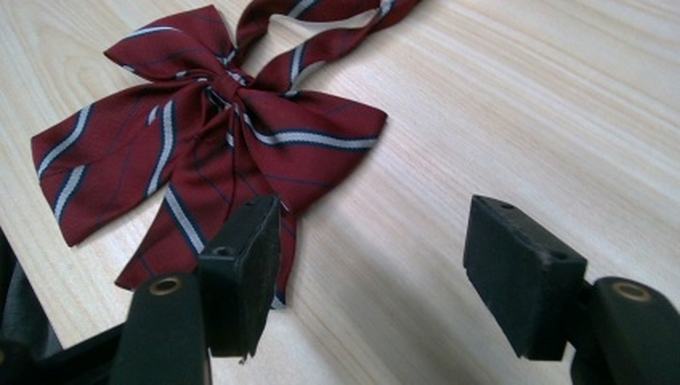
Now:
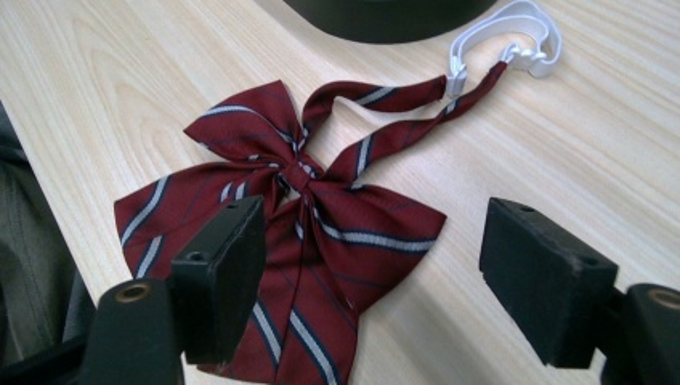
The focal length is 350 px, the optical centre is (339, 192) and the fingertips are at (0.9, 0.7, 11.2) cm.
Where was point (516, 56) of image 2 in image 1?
out of view
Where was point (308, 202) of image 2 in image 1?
[238, 110]
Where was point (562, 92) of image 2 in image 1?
out of view
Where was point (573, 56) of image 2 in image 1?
out of view
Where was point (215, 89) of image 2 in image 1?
[144, 20]
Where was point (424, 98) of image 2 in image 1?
[358, 2]
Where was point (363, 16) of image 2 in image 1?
out of view
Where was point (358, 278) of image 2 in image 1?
[293, 178]
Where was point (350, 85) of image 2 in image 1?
out of view
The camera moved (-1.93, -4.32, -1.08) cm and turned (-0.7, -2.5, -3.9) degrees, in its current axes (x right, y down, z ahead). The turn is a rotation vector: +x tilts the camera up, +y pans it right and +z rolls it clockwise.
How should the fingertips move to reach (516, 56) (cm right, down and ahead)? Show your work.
In image 1: out of view, so can't triangulate
Depth by eye ≈ 17.2 cm
Right of the camera = (x − centre x) × depth ÷ focal length = (516 − 339) × 17.2 ÷ 350 = 8.7 cm
Down from the camera = (y − centre y) × depth ÷ focal length = (56 − 192) × 17.2 ÷ 350 = -6.7 cm
From the fingertips = (right, down, depth) − fingertips = (8.7, -6.7, 17.2) − (0.9, 0.7, 11.2) = (7.8, -7.4, 6.0) cm
Between the fingers? no
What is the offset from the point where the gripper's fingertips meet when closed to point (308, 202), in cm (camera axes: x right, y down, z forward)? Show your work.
In image 1: (238, 110)
Lens distortion: small
Corrected for the turn = (238, 110) rotated by (0.7, 2.5, 3.9) degrees = (260, 100)
Parallax in y = 100 − 202 = -102 px
Pixels from centre = 100 − 192 = -92 px
Depth = (focal length × move down − pixels from centre × move ahead) ÷ parallax = (350 × (-4.32) − (-92) × (-1.08)) ÷ (-102) = (-1512 − 99.36) ÷ (-102) = -1611.36 ÷ (-102) = 15.8 cm
Right of the camera = (x − centre x) × depth ÷ focal length = (308 − 339) × 15.8 ÷ 350 = -1.4 cm
Down from the camera = (y − centre y) × depth ÷ focal length = (202 − 192) × 15.8 ÷ 350 = 0.5 cm
From the fingertips = (right, down, depth) − fingertips = (-1.4, 0.5, 15.8) − (0.9, 0.7, 11.2) = (-2.3, -0.2, 4.6) cm
Between the fingers? no
